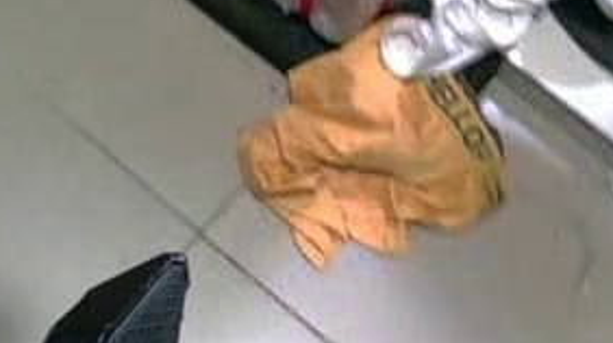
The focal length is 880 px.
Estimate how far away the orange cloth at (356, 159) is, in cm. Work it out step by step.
Physical size ≈ 19.8 cm
Endpoints: (269, 207), (473, 96)
Apparent size = √((473 - 269)² + (207 - 96)²) = 232 px
Depth = focal length × physical size / apparent size = 880 × 19.8 / 232 = 75.1 cm
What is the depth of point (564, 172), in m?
0.798
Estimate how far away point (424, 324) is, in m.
0.738
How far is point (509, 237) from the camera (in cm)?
77.3
